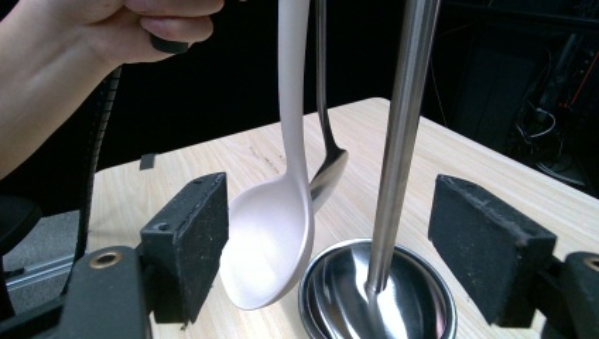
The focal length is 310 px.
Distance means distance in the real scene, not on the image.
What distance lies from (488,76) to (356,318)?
131.1cm

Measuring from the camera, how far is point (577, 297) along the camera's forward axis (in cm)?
5.4

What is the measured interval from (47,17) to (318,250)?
303 mm

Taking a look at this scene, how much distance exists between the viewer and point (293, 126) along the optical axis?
143 millimetres

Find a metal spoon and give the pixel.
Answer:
(325,165)

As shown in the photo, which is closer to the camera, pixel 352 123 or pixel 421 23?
pixel 421 23

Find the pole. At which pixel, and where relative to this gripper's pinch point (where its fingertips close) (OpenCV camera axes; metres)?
(403, 141), offset (0.057, -0.024, 0.081)

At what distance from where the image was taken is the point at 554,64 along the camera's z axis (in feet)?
4.62

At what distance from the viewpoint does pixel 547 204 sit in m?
0.40

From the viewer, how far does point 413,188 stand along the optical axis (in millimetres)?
435

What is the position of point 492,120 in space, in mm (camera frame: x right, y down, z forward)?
(820, -207, 1296)

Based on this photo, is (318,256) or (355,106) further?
(355,106)

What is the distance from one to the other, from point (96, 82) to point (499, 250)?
25.6 centimetres

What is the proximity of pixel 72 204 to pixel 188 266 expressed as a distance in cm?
129.2

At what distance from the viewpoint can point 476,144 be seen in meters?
0.53

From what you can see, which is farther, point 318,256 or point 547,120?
point 547,120

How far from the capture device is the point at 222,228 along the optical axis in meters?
0.09

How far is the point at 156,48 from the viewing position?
20.1 cm

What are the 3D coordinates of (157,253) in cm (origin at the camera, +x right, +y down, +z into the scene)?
(-3.0, 1.8, 6.5)
